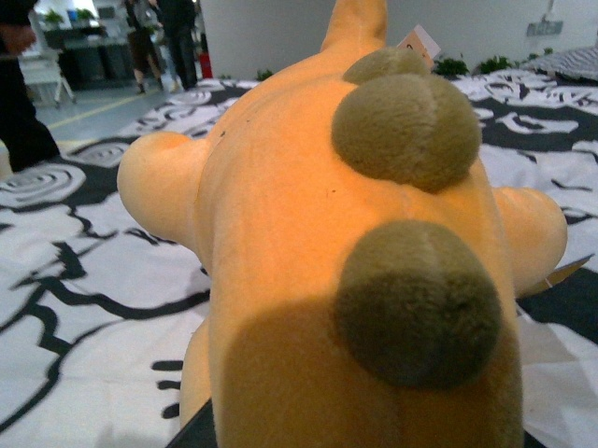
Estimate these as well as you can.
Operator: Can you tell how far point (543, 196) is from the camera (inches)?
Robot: about 5.8 inches
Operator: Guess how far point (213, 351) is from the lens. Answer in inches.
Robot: about 2.6 inches
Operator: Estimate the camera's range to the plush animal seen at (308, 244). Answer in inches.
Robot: about 2.4 inches
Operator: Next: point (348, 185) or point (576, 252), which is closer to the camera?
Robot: point (348, 185)
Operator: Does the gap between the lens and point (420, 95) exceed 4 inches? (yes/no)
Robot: no
